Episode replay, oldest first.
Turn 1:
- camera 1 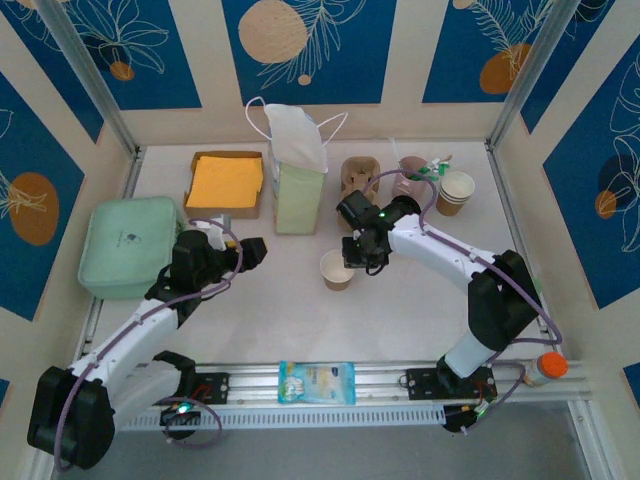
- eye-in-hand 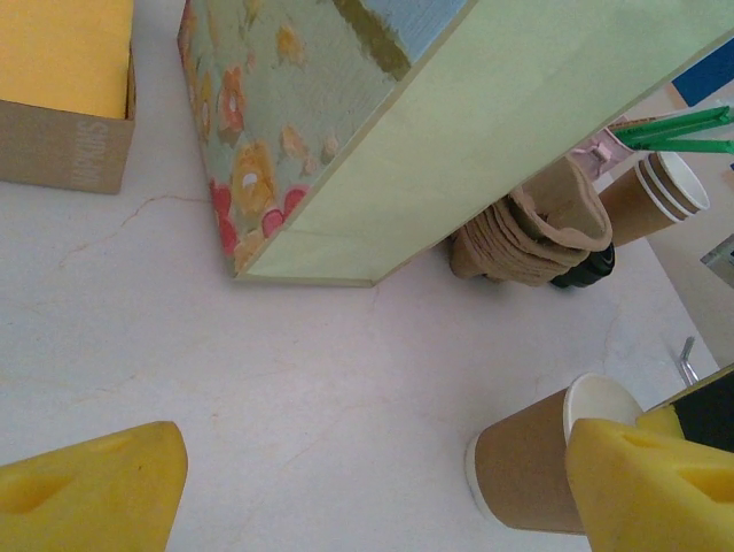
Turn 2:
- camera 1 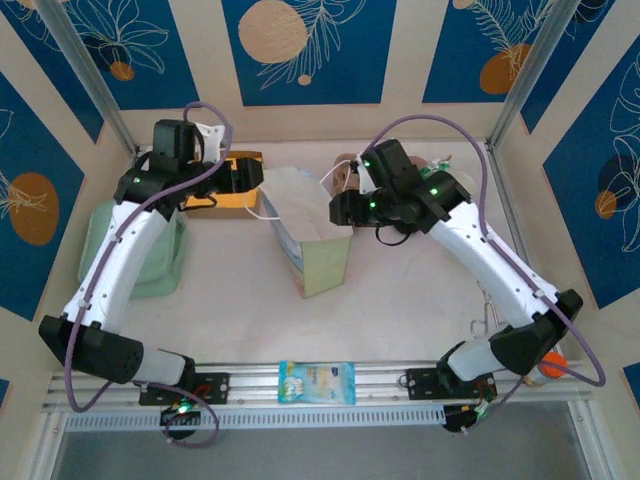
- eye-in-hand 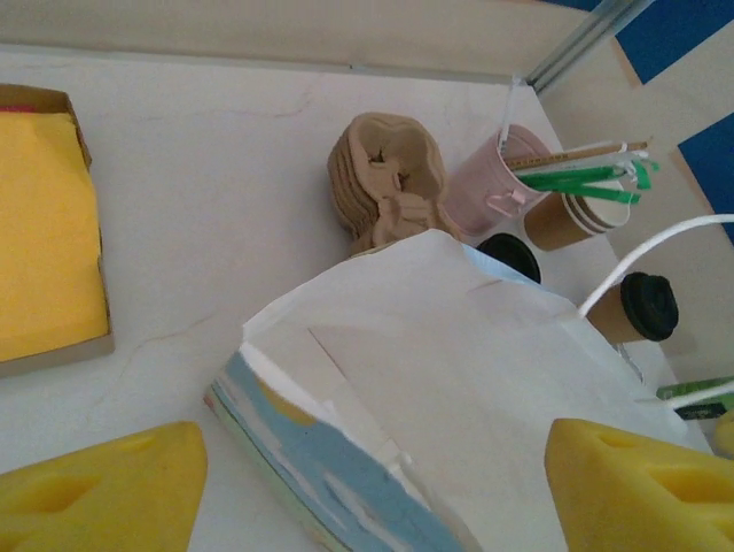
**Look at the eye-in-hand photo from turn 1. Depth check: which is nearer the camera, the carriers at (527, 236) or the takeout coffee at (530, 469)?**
The nearer one is the takeout coffee.

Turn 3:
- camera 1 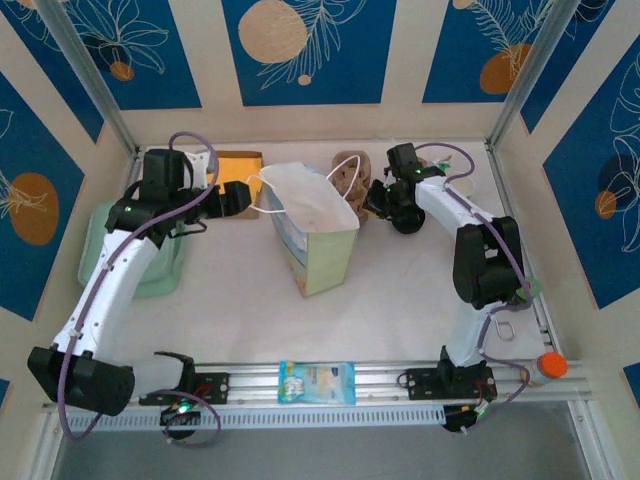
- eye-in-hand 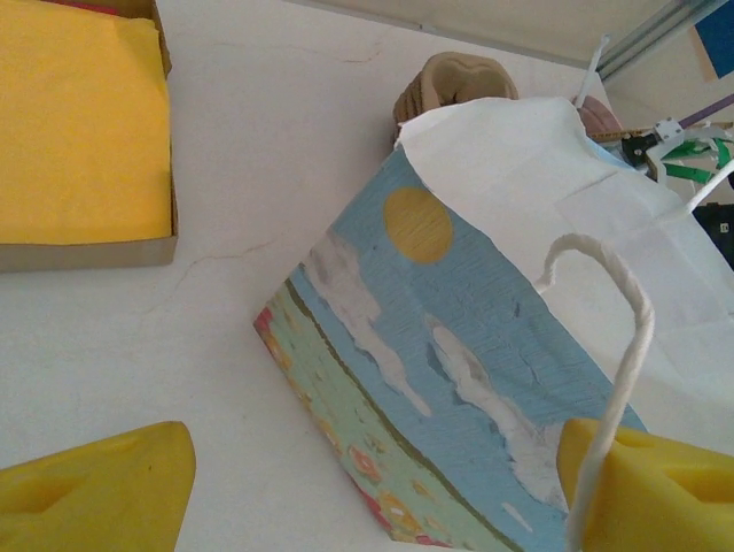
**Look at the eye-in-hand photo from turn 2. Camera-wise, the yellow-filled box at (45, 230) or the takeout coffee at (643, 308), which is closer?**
The closer one is the yellow-filled box.

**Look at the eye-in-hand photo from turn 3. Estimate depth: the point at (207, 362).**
It's roughly 347 mm from the lens.

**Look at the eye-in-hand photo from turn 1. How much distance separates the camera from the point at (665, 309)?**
That's 602 mm.

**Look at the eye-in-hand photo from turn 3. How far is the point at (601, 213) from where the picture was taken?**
About 216 mm.

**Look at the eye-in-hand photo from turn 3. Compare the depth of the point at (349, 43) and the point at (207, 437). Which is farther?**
It would be the point at (349, 43).

